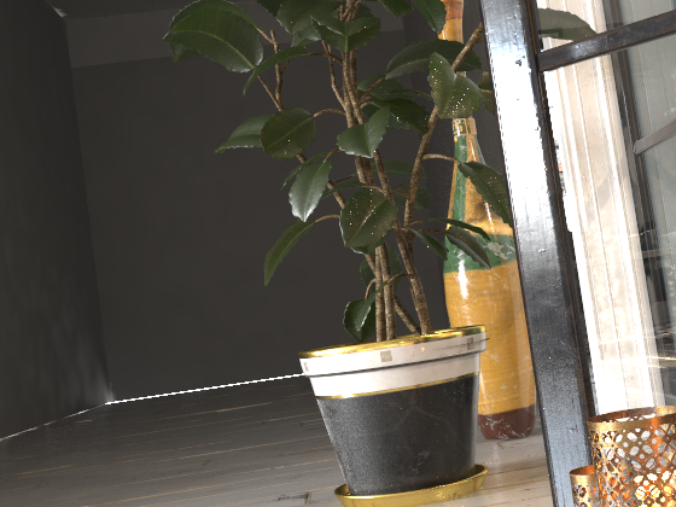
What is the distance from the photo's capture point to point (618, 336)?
4.65 feet

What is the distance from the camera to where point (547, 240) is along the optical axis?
4.85 feet

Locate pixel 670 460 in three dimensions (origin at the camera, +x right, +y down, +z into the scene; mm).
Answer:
(383, 239, 1205)

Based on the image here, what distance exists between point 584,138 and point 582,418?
0.39 m

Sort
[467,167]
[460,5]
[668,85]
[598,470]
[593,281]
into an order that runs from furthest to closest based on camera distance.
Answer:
[460,5]
[467,167]
[593,281]
[668,85]
[598,470]

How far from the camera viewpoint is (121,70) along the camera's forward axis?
338 inches

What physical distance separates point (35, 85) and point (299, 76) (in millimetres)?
2097

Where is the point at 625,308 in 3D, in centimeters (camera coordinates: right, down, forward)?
(39, 7, 141)

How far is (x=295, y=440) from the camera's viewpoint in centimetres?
336

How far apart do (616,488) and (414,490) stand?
0.70 m

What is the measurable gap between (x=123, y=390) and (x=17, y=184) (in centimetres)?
231

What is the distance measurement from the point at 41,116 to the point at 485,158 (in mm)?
3542

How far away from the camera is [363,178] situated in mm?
2045

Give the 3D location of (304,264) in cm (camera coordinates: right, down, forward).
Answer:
(-25, 9, 847)

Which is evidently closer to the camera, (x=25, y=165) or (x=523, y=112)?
(x=523, y=112)

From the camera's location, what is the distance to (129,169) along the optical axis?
8.53 metres

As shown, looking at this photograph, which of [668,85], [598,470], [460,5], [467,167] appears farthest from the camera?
[460,5]

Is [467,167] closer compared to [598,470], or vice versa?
[598,470]

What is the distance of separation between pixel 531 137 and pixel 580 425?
1.34 feet

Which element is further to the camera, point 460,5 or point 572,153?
point 460,5

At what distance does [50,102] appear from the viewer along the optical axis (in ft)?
25.4

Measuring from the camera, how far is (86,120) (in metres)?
8.55

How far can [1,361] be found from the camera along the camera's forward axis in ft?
19.4
